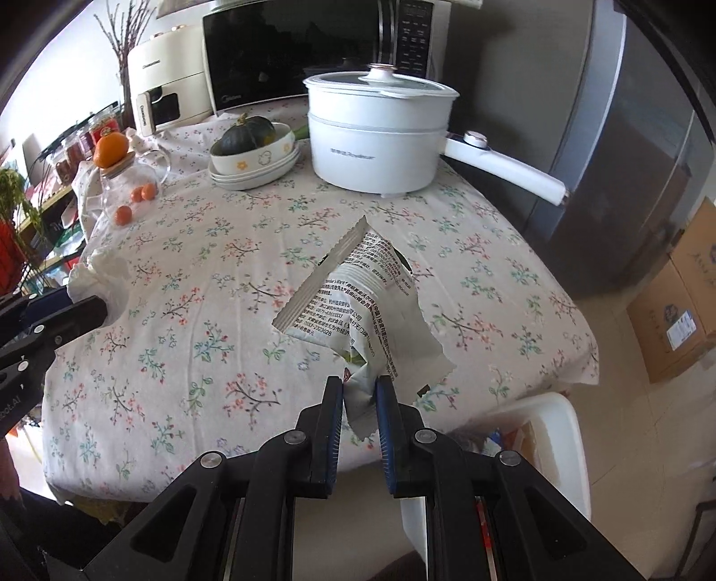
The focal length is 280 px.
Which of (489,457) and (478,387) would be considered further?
(478,387)

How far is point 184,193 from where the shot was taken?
1.388 feet

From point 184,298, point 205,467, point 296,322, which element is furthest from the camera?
point 184,298

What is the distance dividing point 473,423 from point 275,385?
0.604 feet

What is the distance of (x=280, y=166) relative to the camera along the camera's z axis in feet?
1.294

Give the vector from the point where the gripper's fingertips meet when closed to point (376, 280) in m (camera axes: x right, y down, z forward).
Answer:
(0.007, -0.053, 0.003)

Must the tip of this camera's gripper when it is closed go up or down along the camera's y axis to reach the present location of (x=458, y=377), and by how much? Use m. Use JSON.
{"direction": "down", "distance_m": 0.022}

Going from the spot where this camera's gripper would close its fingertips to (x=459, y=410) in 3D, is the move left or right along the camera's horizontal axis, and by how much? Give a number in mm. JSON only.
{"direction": "right", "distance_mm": 87}

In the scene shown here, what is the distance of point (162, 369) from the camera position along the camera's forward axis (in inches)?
9.20

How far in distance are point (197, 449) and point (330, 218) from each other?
325mm

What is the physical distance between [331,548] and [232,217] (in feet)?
1.952

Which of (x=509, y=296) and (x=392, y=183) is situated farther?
(x=392, y=183)

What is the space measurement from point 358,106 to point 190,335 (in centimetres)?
33.8

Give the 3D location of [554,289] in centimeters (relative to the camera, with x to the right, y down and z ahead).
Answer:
(26.5, -3.4, 30.7)

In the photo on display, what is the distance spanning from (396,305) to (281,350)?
15.8 cm

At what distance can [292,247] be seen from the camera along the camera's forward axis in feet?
1.090

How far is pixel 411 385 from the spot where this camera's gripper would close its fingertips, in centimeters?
2.4

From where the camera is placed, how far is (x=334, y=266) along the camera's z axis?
144mm

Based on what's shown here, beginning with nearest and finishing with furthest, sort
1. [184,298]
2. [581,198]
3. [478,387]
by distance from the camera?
[478,387]
[184,298]
[581,198]

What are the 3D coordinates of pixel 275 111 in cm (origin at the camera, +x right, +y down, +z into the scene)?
(-18.2, -44.0, 45.8)

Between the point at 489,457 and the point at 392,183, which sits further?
the point at 392,183

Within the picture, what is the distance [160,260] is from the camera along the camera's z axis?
322 mm

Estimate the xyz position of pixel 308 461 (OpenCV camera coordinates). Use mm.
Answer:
(-15, 42, 71)

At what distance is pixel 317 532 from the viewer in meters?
0.386

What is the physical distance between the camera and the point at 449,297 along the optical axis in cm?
29.3

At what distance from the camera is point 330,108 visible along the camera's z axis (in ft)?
0.961

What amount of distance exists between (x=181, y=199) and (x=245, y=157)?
175 millimetres
